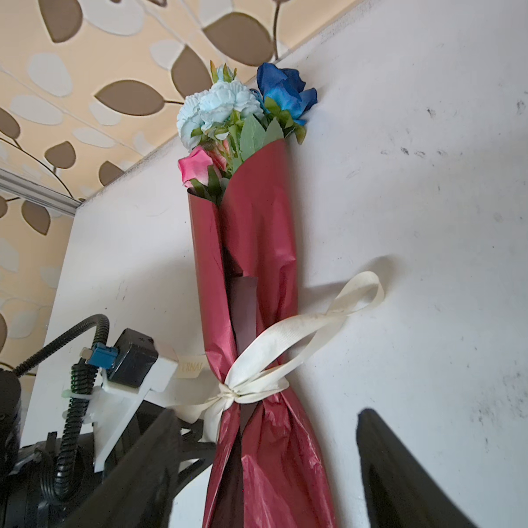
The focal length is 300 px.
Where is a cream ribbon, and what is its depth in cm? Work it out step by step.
Pixel: (251, 383)
Opposite edges: (204, 420), (375, 274)
Apparent size = sqrt((375 - 204)^2 + (420 - 274)^2) = 225 px
Real size: about 20.5 cm
Depth = focal length * real size / apparent size = 300 * 20.5 / 225 = 27.3 cm
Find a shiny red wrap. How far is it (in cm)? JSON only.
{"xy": [269, 485], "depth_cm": 22.8}
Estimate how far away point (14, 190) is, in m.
0.721
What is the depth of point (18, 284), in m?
0.702
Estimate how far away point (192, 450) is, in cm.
27.9
